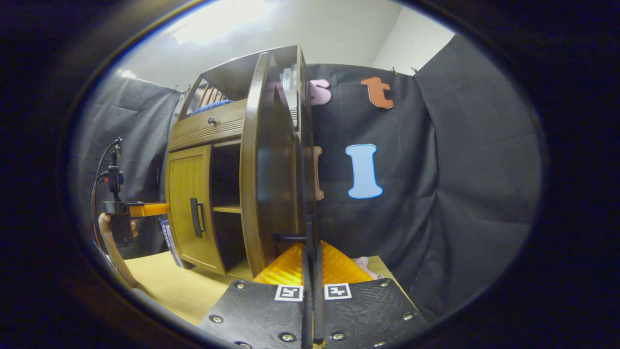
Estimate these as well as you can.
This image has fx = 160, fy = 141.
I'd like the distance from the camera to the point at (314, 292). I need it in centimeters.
Around 6.1 centimeters.

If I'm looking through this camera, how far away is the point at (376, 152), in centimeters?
Around 73.3 centimeters.

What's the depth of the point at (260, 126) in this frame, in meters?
Around 0.110 meters.

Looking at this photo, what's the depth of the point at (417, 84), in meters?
Around 0.716 meters.

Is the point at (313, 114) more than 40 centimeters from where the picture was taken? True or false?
True.

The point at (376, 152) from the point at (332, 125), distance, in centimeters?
Around 27.7 centimeters.

